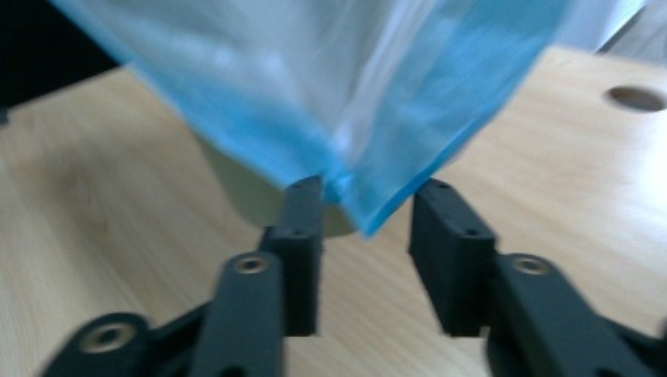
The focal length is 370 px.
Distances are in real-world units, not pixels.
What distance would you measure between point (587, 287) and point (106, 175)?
38.1 cm

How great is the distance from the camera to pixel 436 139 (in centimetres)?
10.4

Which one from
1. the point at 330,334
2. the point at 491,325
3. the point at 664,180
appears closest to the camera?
the point at 491,325

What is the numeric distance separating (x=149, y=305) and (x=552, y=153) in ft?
1.043

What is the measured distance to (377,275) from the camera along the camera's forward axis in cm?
22.8

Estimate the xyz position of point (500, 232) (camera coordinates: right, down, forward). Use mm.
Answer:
(112, 29, 243)

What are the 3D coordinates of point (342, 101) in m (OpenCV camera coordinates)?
(0.003, -0.029, 0.123)

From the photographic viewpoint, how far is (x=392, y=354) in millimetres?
192

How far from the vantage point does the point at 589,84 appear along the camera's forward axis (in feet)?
1.204

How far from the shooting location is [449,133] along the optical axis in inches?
4.09

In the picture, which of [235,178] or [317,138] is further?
[235,178]

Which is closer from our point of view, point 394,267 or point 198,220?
point 394,267

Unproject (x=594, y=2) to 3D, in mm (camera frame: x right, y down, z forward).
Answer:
(1024, -732, 1408)

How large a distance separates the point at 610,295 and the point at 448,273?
0.618 feet

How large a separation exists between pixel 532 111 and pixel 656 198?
12.7 centimetres

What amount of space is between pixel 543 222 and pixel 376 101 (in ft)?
0.632

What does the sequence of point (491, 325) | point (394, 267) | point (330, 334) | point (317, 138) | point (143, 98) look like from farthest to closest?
point (143, 98) → point (394, 267) → point (330, 334) → point (317, 138) → point (491, 325)

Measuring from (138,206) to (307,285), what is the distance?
10.57 inches

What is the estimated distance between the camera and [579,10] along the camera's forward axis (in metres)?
1.445

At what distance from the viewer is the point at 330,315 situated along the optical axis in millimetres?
211

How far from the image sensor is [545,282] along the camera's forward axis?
0.208 feet

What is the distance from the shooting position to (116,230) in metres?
0.278

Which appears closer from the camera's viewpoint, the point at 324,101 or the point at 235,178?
the point at 324,101
